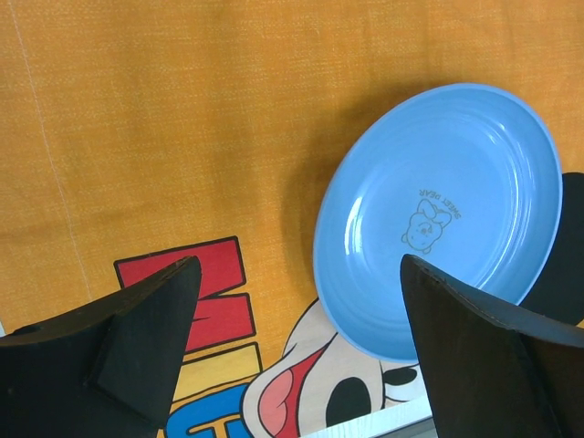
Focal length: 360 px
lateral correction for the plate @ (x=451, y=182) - Right.
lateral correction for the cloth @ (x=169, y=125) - Left.
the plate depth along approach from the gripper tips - 106 millimetres.
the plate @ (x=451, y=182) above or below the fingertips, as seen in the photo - Above.
